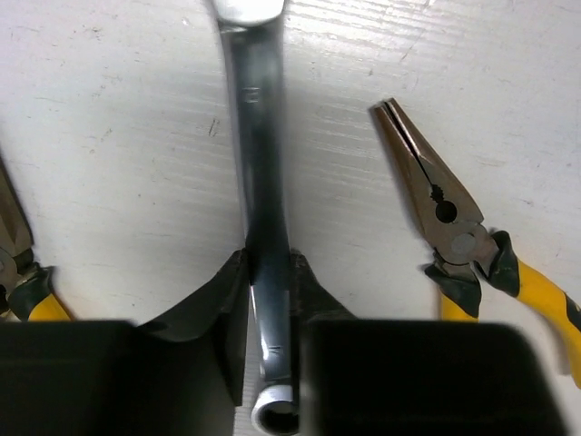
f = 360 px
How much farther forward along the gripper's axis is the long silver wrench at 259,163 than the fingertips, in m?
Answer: 0.02 meters
